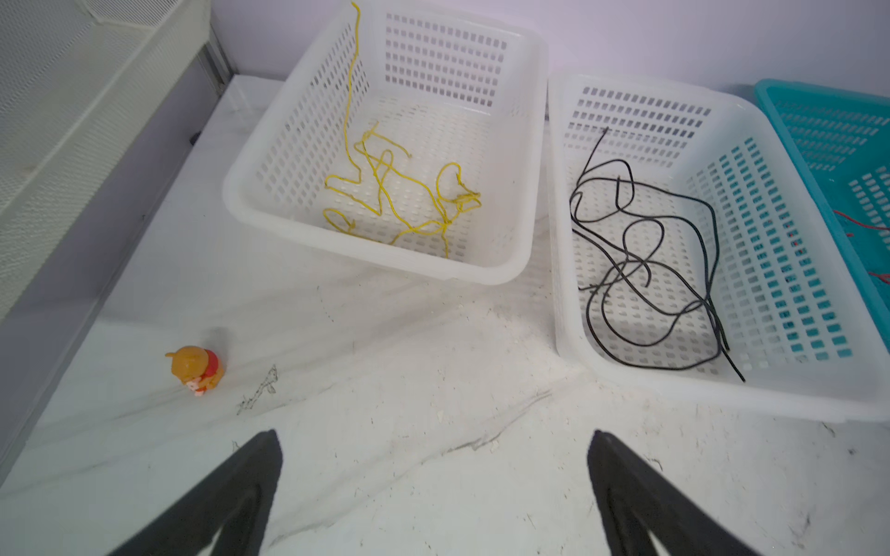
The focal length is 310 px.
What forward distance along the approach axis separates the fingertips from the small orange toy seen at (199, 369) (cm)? It's 14.5 cm.
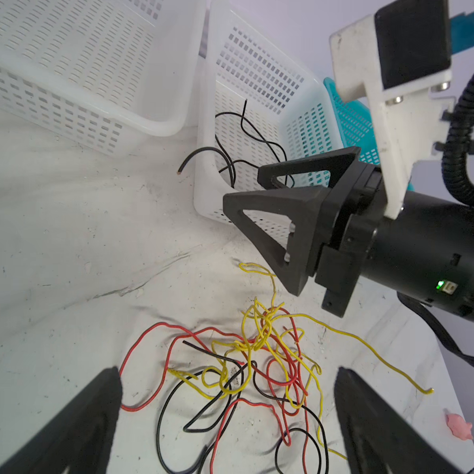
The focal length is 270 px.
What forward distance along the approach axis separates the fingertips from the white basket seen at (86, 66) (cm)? It's 33.7 cm.
